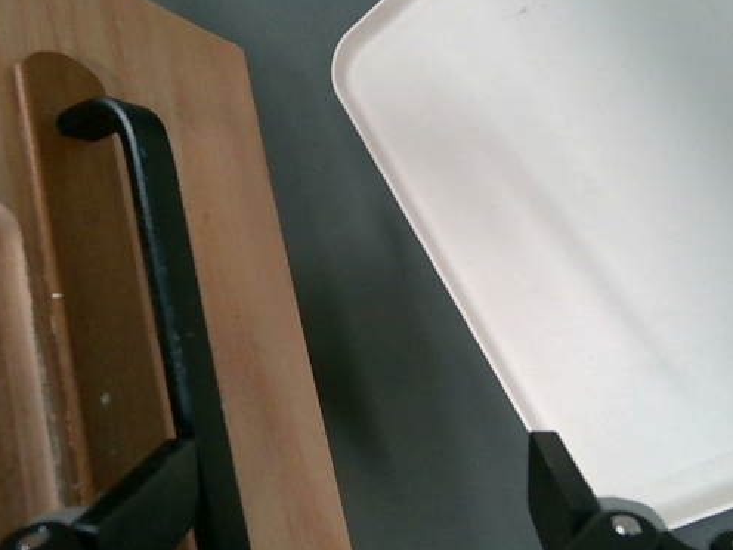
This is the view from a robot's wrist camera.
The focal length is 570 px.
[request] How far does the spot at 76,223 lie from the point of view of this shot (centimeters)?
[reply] 16.2cm
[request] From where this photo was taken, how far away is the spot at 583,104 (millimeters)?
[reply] 345mm
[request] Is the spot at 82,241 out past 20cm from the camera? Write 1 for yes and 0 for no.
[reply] 0
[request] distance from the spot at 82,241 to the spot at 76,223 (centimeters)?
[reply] 0.5cm
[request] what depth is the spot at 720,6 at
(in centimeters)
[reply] 30.8cm
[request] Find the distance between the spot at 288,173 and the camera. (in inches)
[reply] 17.6in
